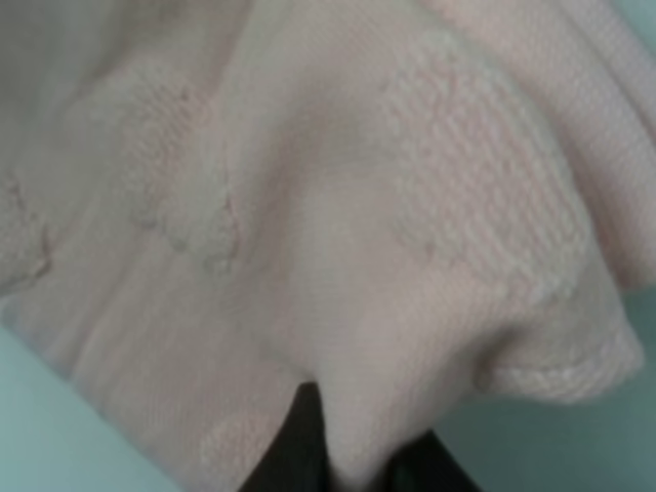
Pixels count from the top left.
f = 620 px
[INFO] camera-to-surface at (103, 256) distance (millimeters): 143
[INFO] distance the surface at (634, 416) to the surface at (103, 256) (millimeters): 122
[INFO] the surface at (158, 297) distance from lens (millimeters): 141
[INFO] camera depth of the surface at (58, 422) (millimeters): 164
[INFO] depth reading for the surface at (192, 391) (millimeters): 141
